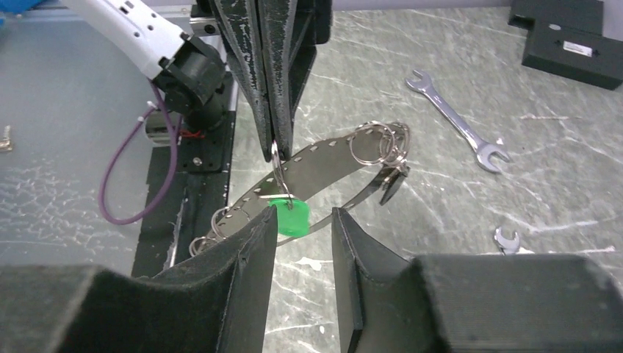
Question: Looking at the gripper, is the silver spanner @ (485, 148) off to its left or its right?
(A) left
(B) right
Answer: (B) right

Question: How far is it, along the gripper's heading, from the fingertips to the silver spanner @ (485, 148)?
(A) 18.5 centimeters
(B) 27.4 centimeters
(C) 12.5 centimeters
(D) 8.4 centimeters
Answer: (B) 27.4 centimeters

